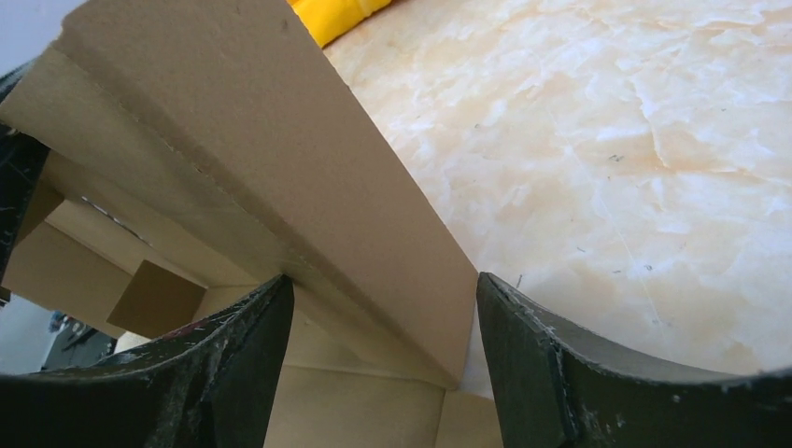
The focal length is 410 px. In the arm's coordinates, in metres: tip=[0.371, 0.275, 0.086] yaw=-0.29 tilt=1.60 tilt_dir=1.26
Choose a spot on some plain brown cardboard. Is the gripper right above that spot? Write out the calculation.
Plain brown cardboard: at (158, 303)
Where the gripper would land: (460, 354)
Error right in the image ~ -0.235 m
Error up in the image ~ 0.085 m
Image right, in the arm's axes = (cos(yaw), sin(yaw)) = (cos(-0.29), sin(-0.29)) = (0.958, -0.286)
Image up, in the arm's axes = (-sin(yaw), cos(yaw)) = (0.286, 0.958)
Move = error right * image right + error up * image up = -0.235 * (0.958, -0.286) + 0.085 * (0.286, 0.958) = (-0.201, 0.149) m
New position = tip + move = (0.371, 0.275) + (-0.201, 0.149) = (0.170, 0.424) m
Length of the move = sqrt((-0.201)**2 + 0.149**2) = 0.250 m
Lined up (within 0.02 m)? 0.250 >= 0.02, so no
